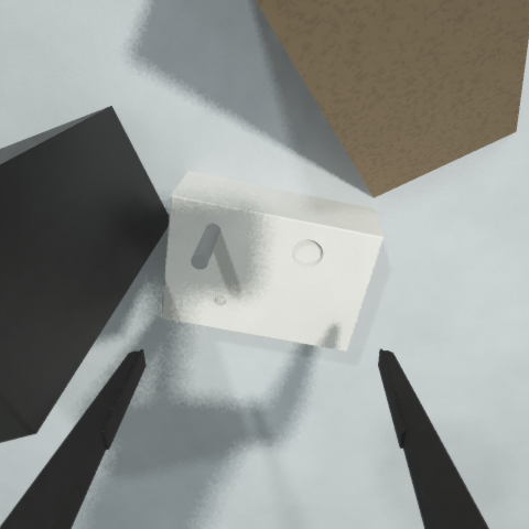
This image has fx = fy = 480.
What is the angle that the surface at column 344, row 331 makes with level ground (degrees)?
0
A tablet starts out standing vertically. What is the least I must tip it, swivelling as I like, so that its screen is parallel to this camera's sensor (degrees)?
61
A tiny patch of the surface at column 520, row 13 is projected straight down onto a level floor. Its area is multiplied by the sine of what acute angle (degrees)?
46
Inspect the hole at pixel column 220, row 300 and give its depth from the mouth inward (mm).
3
